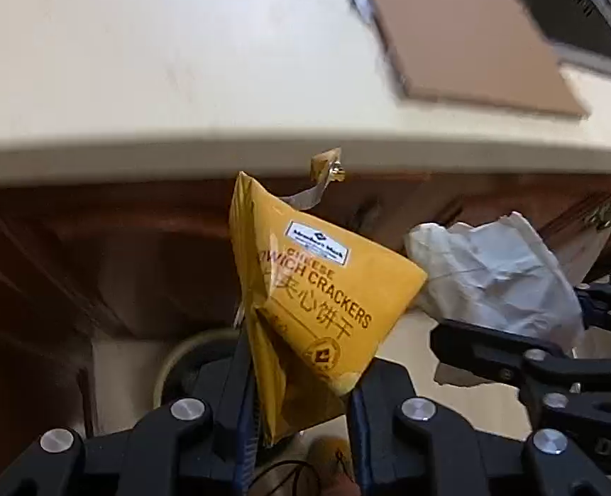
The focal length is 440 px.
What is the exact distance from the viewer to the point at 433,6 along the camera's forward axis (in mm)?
280

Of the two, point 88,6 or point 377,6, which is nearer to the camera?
point 88,6

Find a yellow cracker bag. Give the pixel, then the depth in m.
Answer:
(310, 309), 0.086 m

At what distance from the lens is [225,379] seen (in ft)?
0.30

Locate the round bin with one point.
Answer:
(189, 362)

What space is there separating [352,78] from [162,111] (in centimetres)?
11.0

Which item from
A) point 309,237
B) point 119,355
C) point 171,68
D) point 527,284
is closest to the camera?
point 309,237

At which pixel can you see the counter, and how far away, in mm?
(147, 47), 214 mm

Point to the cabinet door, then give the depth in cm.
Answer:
(47, 274), 37.3 cm

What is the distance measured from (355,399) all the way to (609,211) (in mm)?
609

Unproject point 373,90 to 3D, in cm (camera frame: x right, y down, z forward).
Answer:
(4.0, -9.1, 24.0)

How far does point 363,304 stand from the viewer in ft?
0.29

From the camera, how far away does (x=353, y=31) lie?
255mm

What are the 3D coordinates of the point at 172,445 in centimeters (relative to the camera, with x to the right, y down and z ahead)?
(-2.3, 3.5, 6.9)

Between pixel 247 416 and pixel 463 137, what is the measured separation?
0.722 feet

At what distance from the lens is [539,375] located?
121 mm

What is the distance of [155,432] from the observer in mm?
72

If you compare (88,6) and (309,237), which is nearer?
(309,237)

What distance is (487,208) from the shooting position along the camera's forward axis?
0.43 meters

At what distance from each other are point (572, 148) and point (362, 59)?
17.4 cm

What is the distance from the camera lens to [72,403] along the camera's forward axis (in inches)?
24.43
